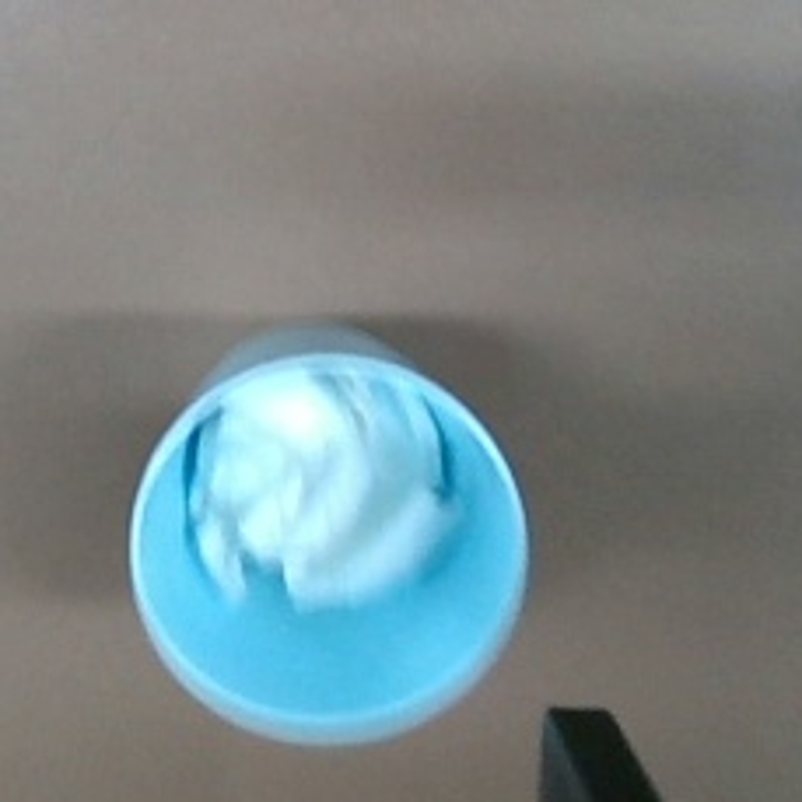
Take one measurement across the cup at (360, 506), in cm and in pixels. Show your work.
True span ≈ 8.3 cm
Edges: (203, 703), (450, 394)
Span in the image = √((450 - 203)² + (703 - 394)²) = 396 px
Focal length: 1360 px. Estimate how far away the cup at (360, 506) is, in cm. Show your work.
Depth = focal length × true span / span in the image = 1360 × 8.3 / 396 = 28.5 cm
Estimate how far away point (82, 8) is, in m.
0.327
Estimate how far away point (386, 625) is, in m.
0.294
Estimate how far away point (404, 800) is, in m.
0.361
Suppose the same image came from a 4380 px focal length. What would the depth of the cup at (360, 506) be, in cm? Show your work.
Depth = focal length × true span / span in the image = 4380 × 8.3 / 396 = 91.8 cm
